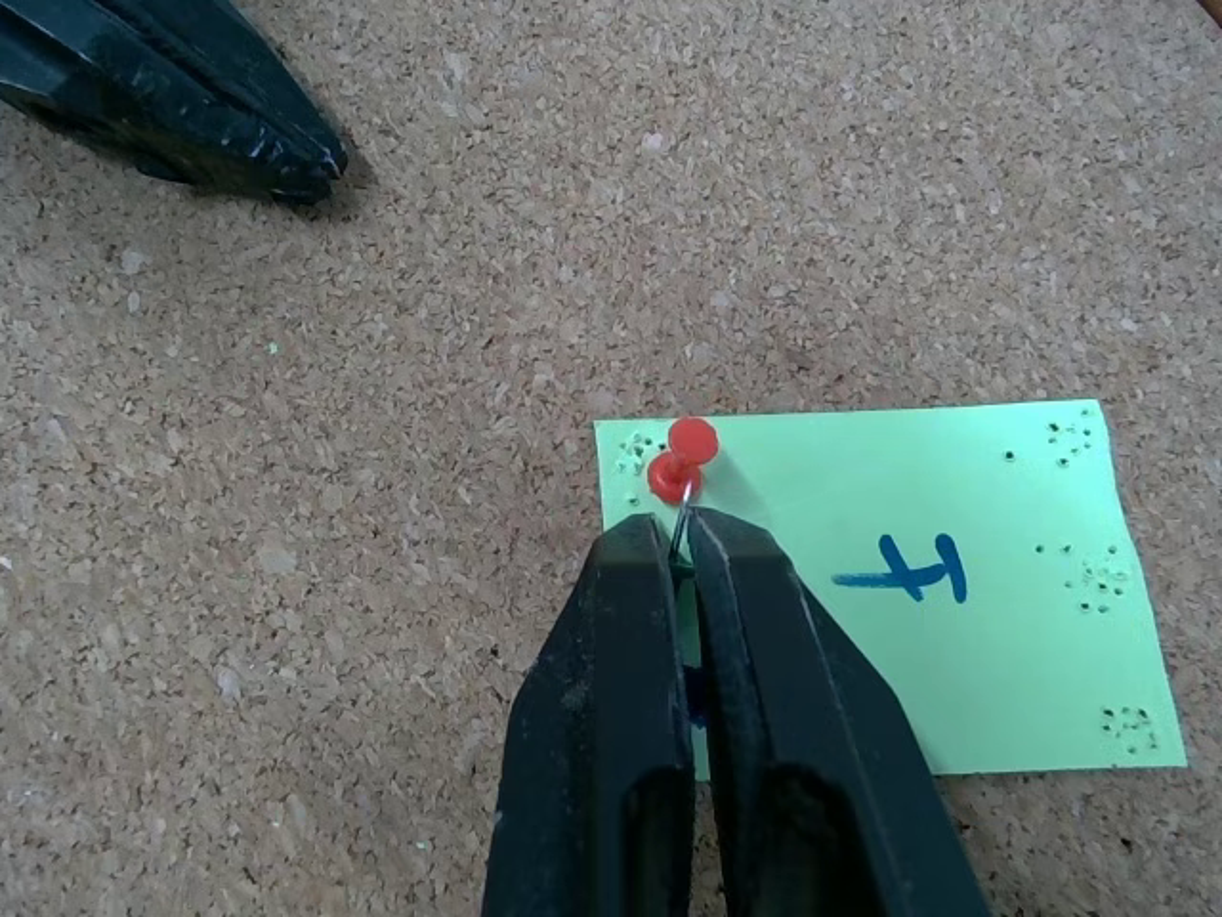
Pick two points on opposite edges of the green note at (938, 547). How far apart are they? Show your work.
True size ≈ 5.1 cm
Endpoints: (932, 409), (948, 772)
Apparent size = √((948 − 932)² + (772 − 409)²) = 363 px
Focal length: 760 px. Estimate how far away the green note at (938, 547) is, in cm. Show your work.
Distance from the camera = focal length × true size / apparent size = 760 × 5.1 / 363 = 10.7 cm
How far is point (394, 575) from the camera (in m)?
0.108
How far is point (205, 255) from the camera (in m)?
0.119
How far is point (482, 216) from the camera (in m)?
0.120
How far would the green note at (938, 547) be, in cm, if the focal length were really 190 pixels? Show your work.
Distance from the camera = focal length × true size / apparent size = 190 × 5.1 / 363 = 2.7 cm
